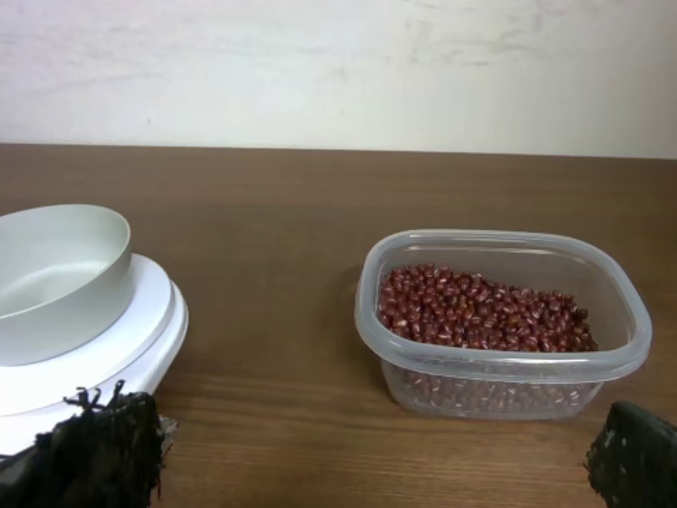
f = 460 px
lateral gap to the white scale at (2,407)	left: 21 centimeters
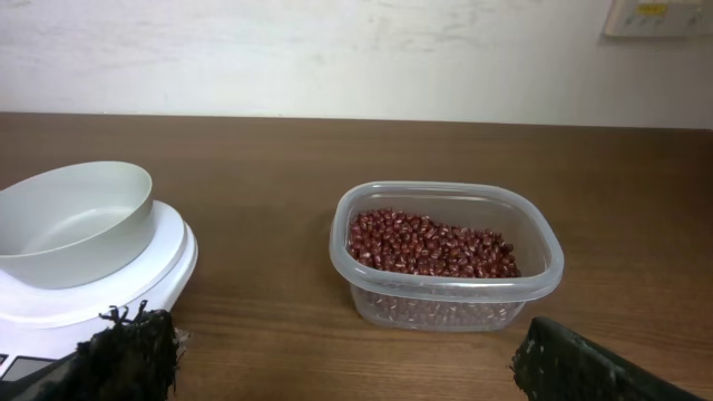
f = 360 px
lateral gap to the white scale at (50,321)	left: 21 centimeters
